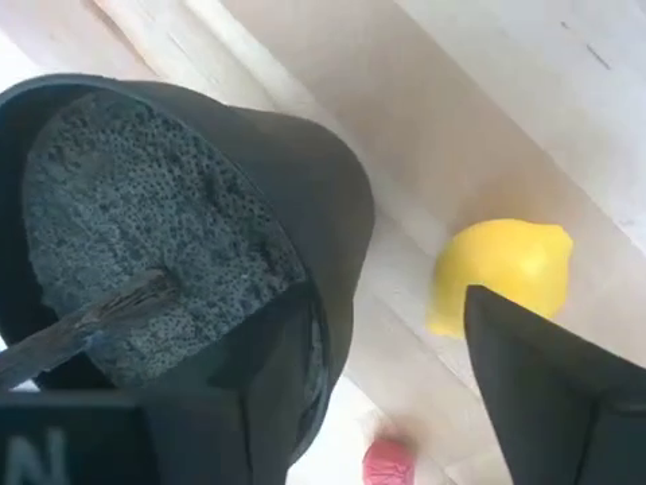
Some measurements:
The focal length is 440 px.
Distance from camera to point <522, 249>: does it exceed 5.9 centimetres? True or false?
True.
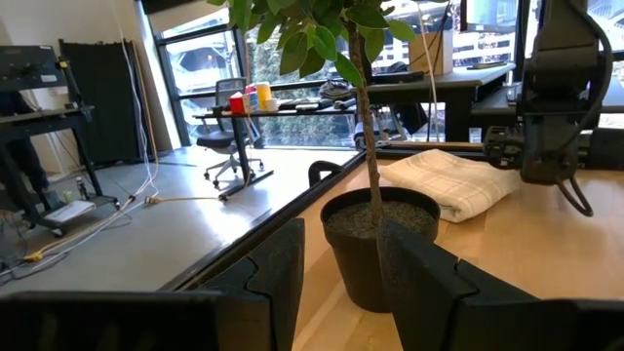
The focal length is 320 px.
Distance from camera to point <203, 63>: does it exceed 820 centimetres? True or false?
False.
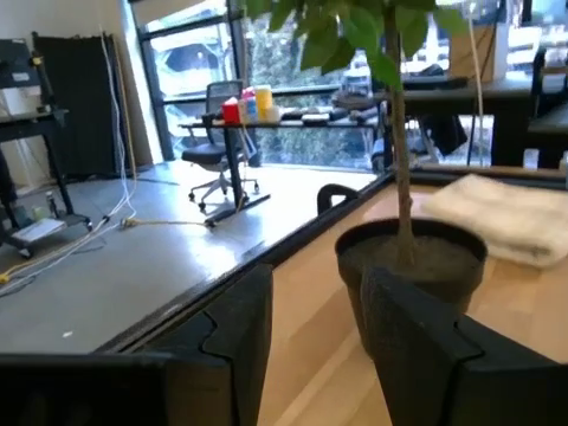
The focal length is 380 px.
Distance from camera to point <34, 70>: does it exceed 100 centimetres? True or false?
True.
